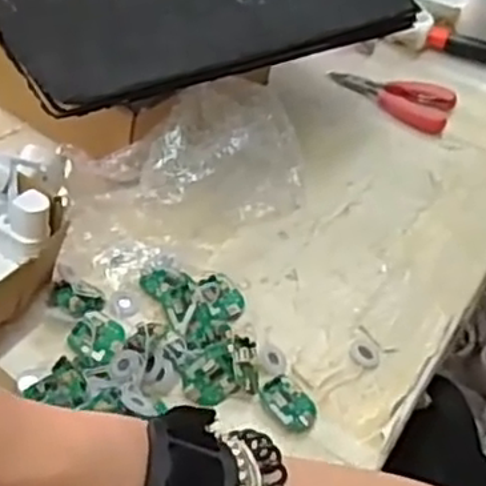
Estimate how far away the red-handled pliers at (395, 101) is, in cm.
76.8
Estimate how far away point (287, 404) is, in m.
0.498
